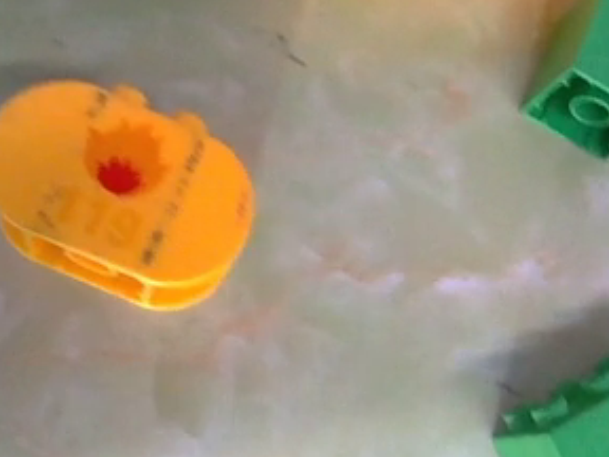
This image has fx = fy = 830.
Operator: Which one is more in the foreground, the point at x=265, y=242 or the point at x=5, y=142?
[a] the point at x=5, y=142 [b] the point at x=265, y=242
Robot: [a]
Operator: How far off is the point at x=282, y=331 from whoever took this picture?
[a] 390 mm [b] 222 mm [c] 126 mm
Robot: [b]
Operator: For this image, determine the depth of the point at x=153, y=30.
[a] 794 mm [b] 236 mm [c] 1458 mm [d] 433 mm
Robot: [b]
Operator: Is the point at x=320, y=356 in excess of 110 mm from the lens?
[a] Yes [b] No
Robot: [a]
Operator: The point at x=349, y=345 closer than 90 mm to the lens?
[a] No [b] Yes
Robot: [a]
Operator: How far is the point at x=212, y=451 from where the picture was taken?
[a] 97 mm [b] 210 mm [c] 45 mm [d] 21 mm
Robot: [b]
